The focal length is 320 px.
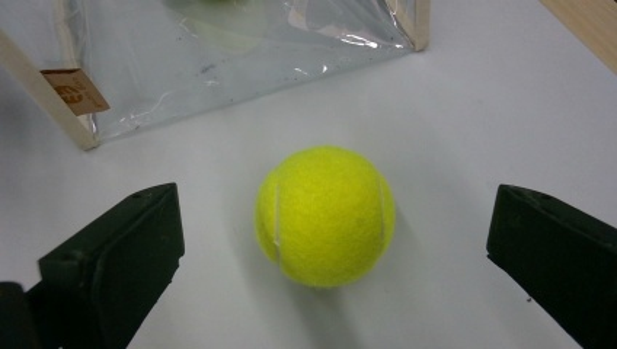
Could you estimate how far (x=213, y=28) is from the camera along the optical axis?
243 millimetres

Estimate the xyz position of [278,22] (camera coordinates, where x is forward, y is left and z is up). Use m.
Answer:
(0.248, 0.023, 0.119)

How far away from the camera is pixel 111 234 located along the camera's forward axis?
0.061m

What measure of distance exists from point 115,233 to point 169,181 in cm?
14.1

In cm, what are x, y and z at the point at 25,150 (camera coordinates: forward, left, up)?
(19.9, 17.9, 1.5)

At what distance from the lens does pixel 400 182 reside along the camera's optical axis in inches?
7.77

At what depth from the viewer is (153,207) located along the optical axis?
7.4 centimetres

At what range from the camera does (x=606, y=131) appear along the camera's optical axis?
0.216 m

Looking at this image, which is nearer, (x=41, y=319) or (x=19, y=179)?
(x=41, y=319)

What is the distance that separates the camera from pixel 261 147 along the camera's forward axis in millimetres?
204

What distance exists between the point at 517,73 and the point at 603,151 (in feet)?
0.252

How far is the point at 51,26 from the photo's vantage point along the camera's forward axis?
0.238 meters

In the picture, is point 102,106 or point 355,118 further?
point 355,118

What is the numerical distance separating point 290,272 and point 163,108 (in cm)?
14.8

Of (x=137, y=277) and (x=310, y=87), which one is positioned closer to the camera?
(x=137, y=277)

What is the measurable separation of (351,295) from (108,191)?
6.13 inches

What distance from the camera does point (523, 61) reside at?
239 mm

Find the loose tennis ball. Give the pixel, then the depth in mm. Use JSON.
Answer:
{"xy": [325, 215], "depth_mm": 123}
